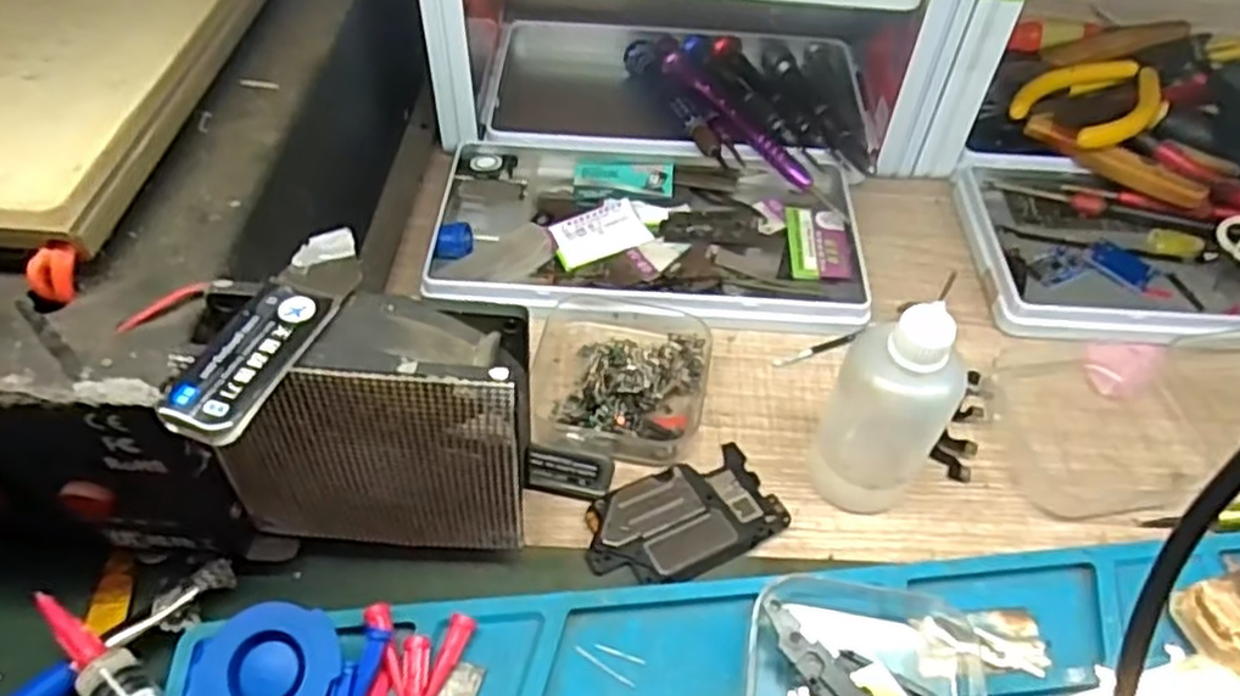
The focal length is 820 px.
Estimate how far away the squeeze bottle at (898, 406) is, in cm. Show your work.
Edges: (945, 301), (825, 501)
Actual span: about 7.2 cm
Span in pixels = sqrt((945 - 825)^2 + (501 - 301)^2) = 233 px
Distance from the camera = focal length * actual span / span in pixels = 820 * 7.2 / 233 = 25.3 cm
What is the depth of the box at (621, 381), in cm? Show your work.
Edges: (531, 380), (707, 380)
Actual span: about 6.4 cm
Span in pixels = 707 - 531 = 176 px
Distance from the camera = focal length * actual span / span in pixels = 820 * 6.4 / 176 = 29.8 cm
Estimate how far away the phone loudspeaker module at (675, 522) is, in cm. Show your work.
Edges: (592, 573), (777, 496)
Actual span: about 6.5 cm
Span in pixels = sqrt((777 - 592)^2 + (573 - 496)^2) = 200 px
Distance from the camera = focal length * actual span / span in pixels = 820 * 6.5 / 200 = 26.6 cm
